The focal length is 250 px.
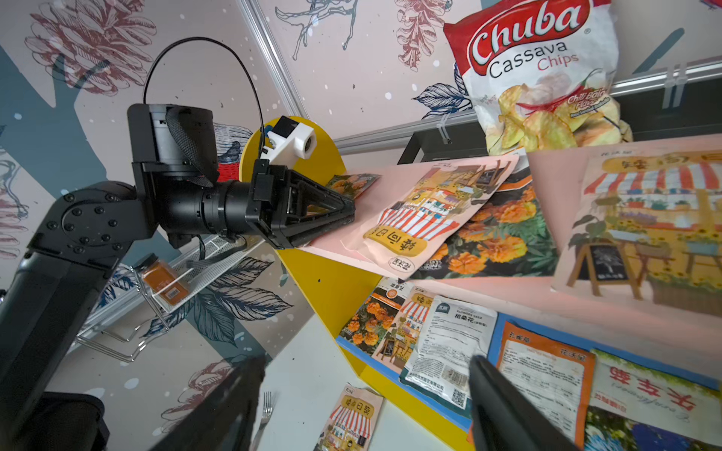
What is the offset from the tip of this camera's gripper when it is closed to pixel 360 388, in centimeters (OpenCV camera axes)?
(-0.6, 30.1, 47.9)

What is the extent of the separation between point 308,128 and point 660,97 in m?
0.40

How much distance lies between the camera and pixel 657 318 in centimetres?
11.9

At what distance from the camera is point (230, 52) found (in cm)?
64.9

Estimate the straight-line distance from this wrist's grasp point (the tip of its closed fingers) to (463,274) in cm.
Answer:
11.8

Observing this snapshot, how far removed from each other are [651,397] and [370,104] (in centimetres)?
63.9

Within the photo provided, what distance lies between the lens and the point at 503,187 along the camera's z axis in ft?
0.80

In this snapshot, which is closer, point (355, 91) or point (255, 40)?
point (355, 91)

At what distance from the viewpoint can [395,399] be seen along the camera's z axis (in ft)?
1.72

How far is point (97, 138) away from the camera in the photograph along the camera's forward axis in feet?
1.69

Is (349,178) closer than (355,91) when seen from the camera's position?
Yes

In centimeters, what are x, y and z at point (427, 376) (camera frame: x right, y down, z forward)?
(10.0, 21.9, 38.7)

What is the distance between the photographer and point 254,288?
0.76 meters

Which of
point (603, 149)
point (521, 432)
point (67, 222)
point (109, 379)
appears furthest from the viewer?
point (109, 379)

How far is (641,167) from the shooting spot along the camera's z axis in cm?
19.3

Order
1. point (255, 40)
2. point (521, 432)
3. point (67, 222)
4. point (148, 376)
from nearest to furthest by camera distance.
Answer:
point (521, 432) → point (67, 222) → point (148, 376) → point (255, 40)

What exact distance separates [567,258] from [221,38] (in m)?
0.81

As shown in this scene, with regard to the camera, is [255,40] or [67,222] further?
[255,40]

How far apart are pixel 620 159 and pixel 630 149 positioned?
0.061 feet

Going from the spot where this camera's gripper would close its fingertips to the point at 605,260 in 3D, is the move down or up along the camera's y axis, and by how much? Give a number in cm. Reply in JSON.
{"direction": "up", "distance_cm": 3.0}

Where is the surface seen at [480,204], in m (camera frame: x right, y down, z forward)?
(0.110, -0.016, 0.235)

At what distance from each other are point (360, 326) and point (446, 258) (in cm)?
36.7

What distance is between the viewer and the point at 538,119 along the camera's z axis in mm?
300

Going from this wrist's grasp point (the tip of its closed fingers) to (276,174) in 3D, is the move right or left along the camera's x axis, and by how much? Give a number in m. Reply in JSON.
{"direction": "left", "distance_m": 0.090}

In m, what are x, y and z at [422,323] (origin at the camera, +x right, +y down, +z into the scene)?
(0.113, 0.176, 0.474)

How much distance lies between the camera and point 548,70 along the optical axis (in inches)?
11.62

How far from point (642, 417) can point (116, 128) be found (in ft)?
3.09
